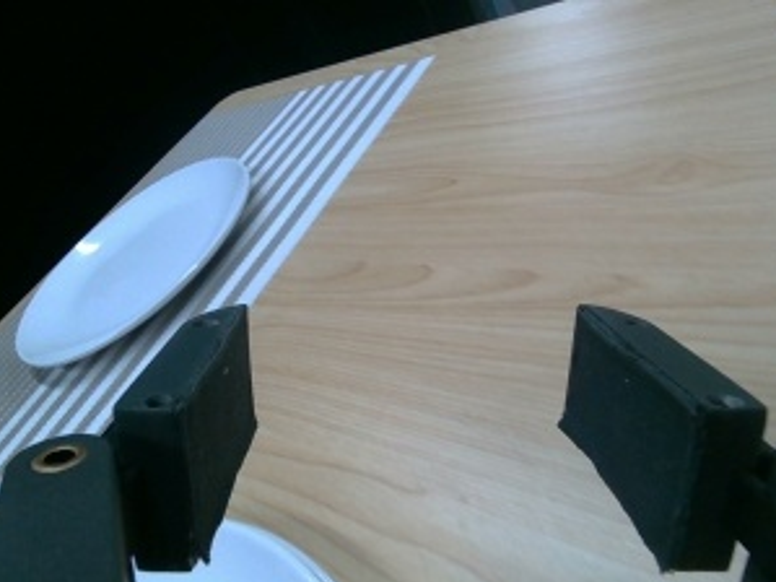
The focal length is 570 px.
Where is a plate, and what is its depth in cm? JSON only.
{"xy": [149, 245], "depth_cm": 44.6}
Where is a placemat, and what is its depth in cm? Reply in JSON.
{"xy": [1, 406], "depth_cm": 39.9}
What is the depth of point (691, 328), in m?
0.172
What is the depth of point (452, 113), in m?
0.338
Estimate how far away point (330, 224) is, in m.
0.323
